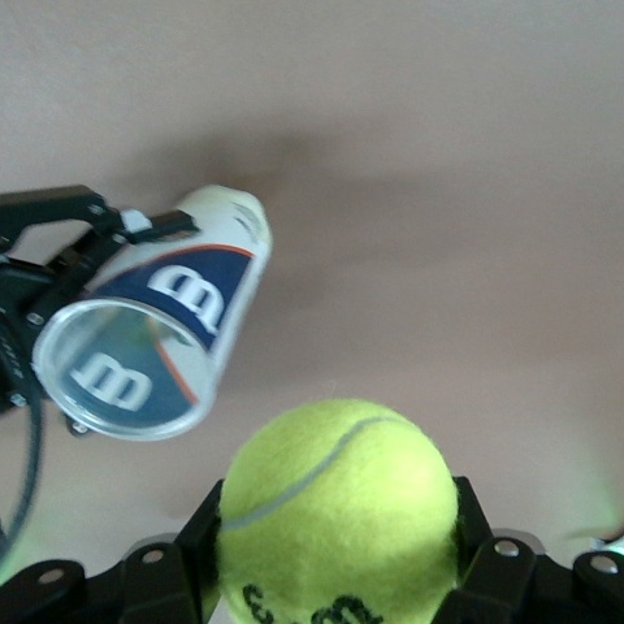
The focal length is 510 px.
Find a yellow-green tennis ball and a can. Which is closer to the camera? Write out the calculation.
Yellow-green tennis ball: at (339, 494), depth ≈ 11.0 cm
Can: at (129, 358), depth ≈ 26.8 cm
Depths: 11.0 < 26.8
Answer: yellow-green tennis ball
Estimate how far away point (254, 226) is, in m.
0.340
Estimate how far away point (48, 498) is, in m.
0.593
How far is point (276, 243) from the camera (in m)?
0.431
